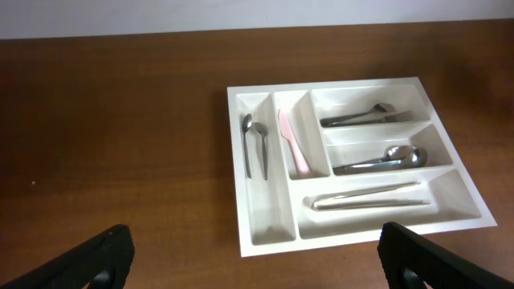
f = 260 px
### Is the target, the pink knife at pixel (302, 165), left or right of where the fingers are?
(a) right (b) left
a

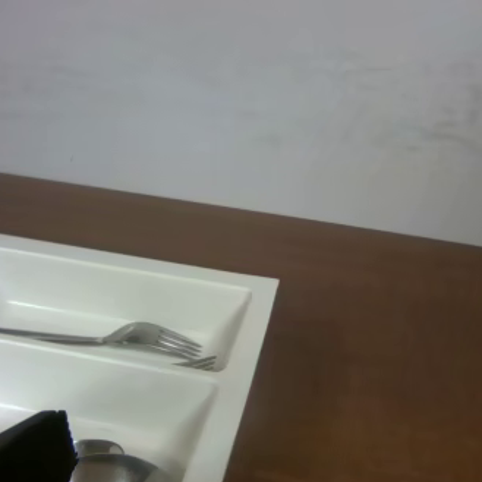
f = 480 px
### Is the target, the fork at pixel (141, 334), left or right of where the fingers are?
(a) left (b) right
a

